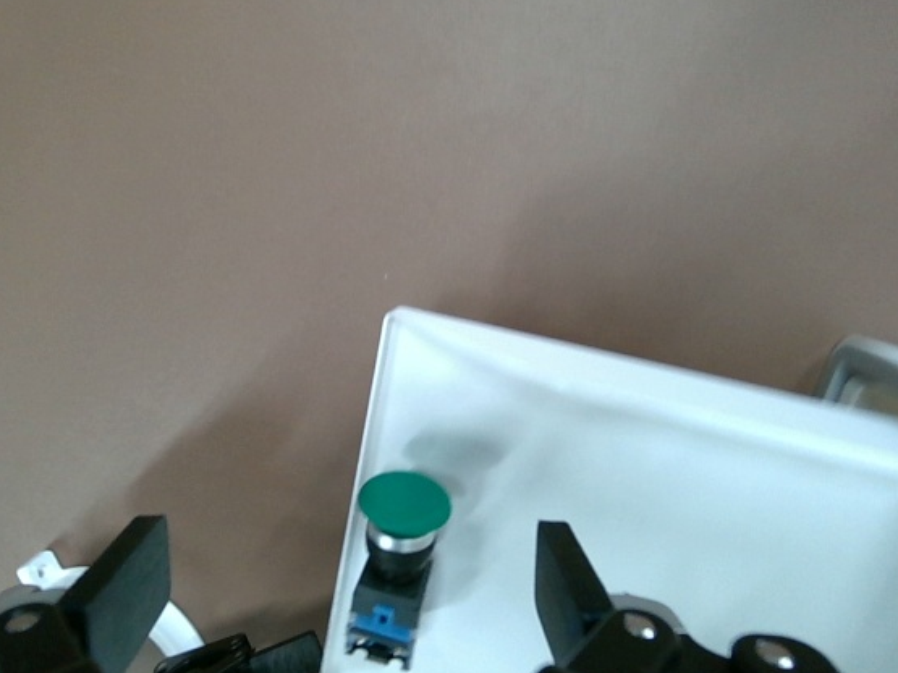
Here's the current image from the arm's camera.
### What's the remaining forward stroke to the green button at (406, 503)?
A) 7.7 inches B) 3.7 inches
B) 3.7 inches

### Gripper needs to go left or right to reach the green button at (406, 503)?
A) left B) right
B) right

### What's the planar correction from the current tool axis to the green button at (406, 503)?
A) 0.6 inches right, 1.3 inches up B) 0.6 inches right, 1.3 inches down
B) 0.6 inches right, 1.3 inches down

